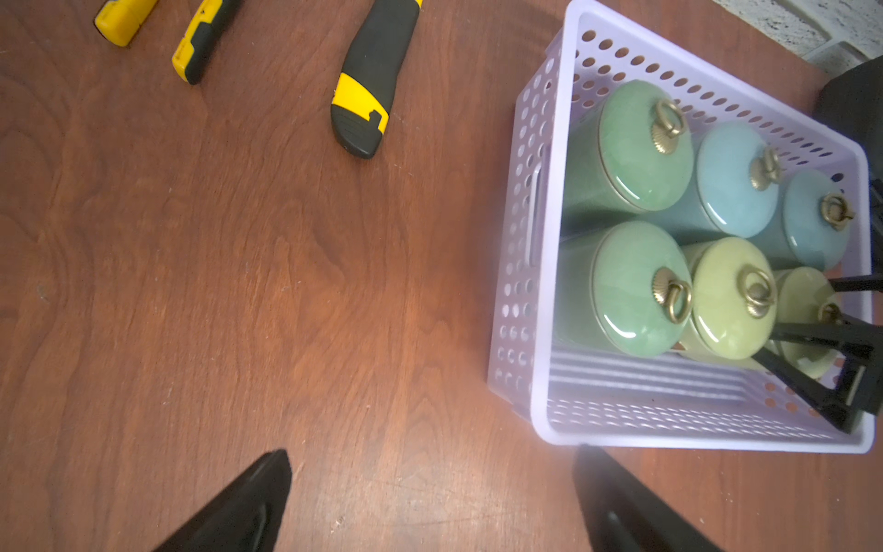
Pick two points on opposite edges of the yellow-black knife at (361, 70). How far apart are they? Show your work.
True size ~ 3.7 cm
Edges: (343, 65), (397, 80)
Size in pixels = sqrt((397 - 343)**2 + (80 - 65)**2) = 56 px
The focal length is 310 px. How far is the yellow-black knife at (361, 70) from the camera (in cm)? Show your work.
Depth = focal length * true size / size in pixels = 310 * 3.7 / 56 = 20.5 cm
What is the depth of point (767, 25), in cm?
39.9
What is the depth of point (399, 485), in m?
0.221
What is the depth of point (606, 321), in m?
0.180
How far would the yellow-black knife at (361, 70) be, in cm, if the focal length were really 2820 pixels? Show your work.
Depth = focal length * true size / size in pixels = 2820 * 3.7 / 56 = 186.3 cm
